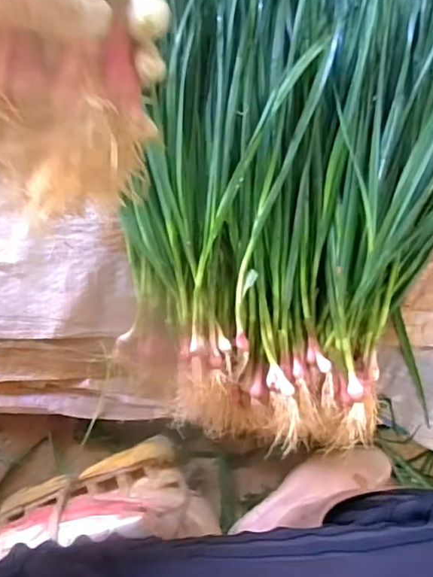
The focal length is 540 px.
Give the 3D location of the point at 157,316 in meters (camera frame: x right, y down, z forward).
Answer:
(-0.069, 0.035, 0.622)

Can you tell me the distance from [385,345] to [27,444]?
1.520ft

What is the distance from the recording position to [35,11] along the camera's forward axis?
21.8cm

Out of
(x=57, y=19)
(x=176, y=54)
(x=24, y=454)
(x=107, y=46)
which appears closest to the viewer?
(x=57, y=19)

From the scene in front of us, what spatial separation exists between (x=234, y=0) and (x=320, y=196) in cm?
21.7

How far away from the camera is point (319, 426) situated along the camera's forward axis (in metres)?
0.59

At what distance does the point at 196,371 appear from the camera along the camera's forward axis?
0.57 meters

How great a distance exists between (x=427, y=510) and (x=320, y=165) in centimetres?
39.7

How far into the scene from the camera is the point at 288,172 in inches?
22.84

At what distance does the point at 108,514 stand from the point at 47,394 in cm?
19.0

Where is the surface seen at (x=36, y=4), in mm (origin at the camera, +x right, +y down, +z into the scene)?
(-68, -105, 217)

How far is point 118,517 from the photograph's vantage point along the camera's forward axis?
1.577 ft

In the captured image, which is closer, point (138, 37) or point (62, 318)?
point (138, 37)

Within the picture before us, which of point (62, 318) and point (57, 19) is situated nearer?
point (57, 19)

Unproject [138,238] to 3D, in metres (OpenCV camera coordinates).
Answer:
(-0.087, -0.053, 0.605)

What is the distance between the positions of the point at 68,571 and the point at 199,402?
0.849 ft

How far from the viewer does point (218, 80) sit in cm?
58.6

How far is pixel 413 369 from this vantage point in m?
0.67

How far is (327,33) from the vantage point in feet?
1.98

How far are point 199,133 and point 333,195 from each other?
15.9 centimetres

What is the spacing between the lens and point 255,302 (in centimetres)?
59.5

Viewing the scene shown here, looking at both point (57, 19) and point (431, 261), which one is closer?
point (57, 19)

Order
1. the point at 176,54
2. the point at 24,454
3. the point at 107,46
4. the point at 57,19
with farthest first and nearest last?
the point at 24,454, the point at 176,54, the point at 107,46, the point at 57,19
